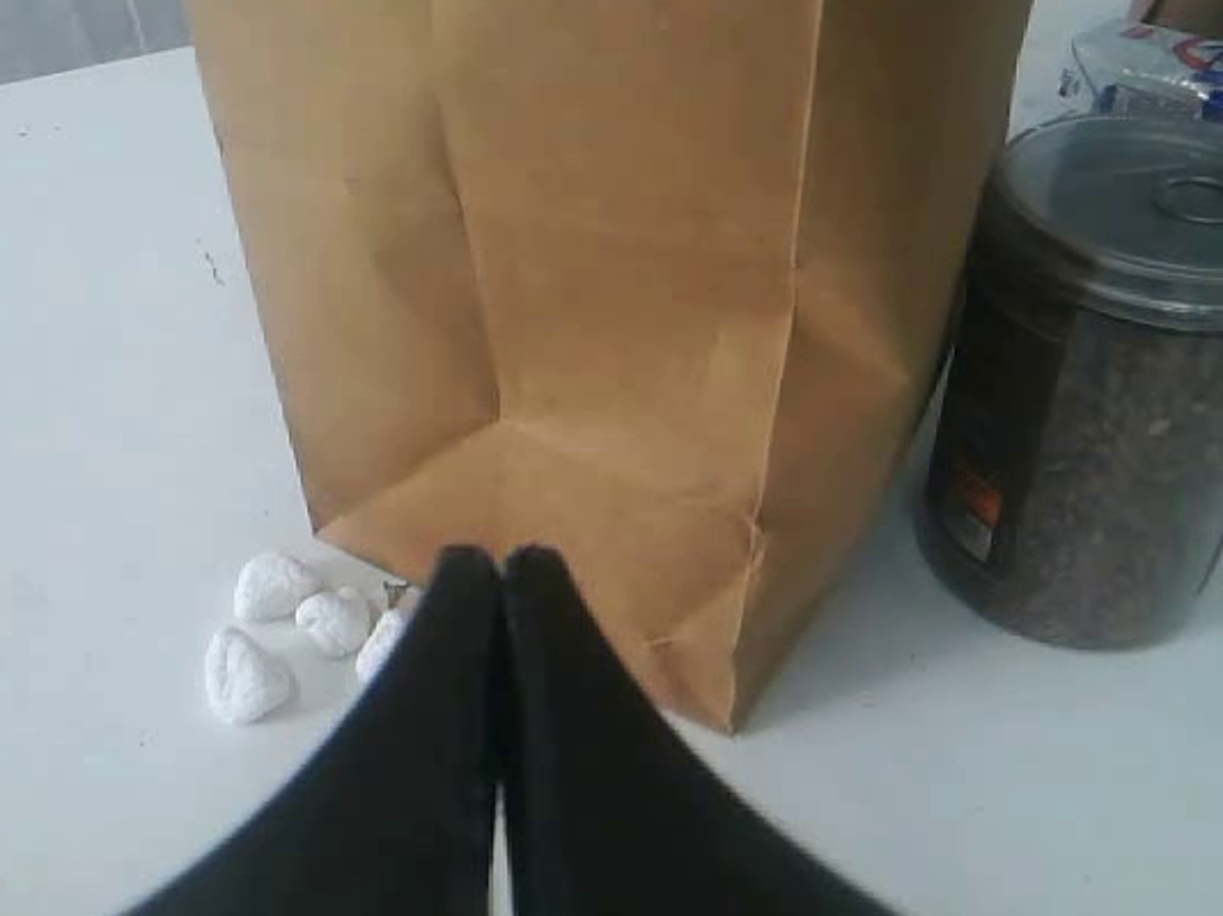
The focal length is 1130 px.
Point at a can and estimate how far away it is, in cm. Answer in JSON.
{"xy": [1100, 405], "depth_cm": 25.4}
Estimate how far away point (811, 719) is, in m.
0.28
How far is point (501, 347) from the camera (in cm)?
23.7
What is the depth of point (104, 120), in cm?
61.4
